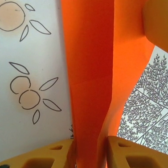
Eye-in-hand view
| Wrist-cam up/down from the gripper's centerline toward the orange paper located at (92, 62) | up |
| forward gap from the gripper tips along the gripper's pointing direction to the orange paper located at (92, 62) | 0.5 inches |
